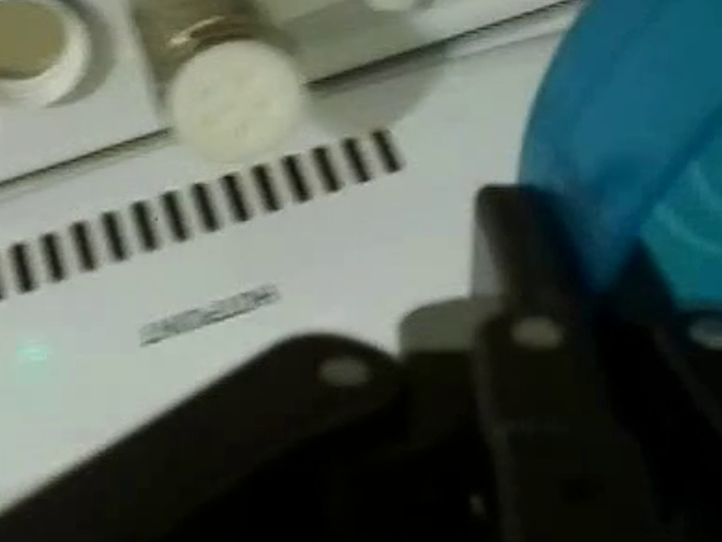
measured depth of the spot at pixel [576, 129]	15.7 cm
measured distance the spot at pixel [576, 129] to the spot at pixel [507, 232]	1.5 cm
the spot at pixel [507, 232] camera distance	15.4 cm
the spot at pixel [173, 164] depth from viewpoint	47.2 cm
